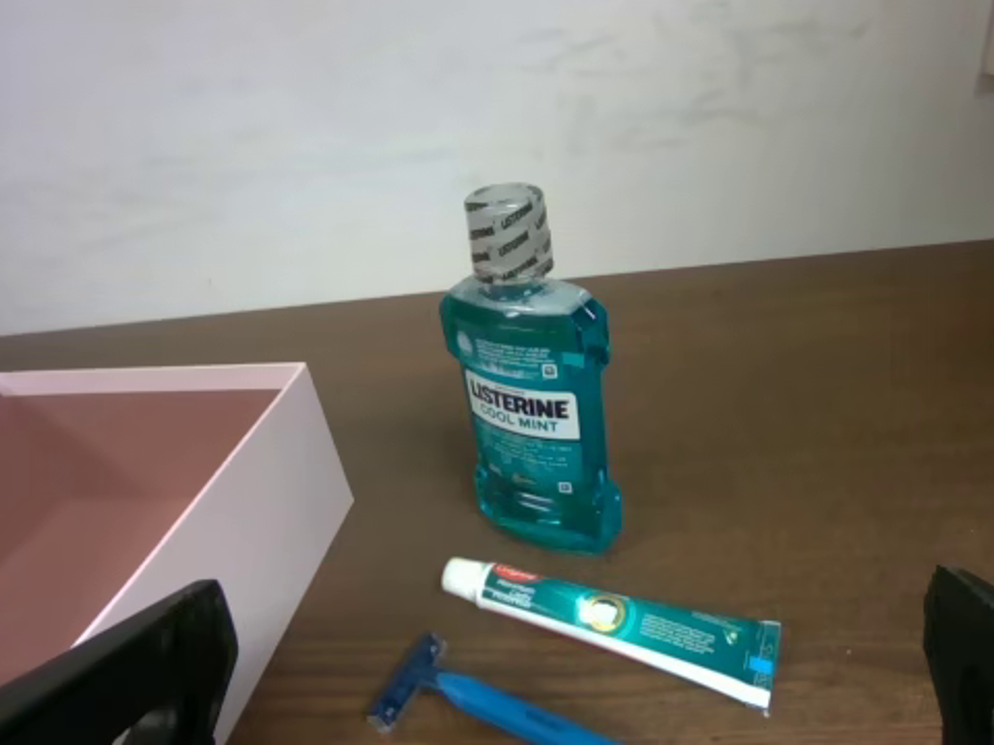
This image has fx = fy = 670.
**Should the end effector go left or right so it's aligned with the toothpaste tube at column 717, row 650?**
right

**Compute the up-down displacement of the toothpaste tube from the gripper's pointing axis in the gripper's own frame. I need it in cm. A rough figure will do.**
14 centimetres down

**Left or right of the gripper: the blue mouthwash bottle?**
left

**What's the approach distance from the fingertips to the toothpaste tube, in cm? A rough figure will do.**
12 centimetres

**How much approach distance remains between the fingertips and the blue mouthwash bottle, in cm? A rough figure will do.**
17 centimetres

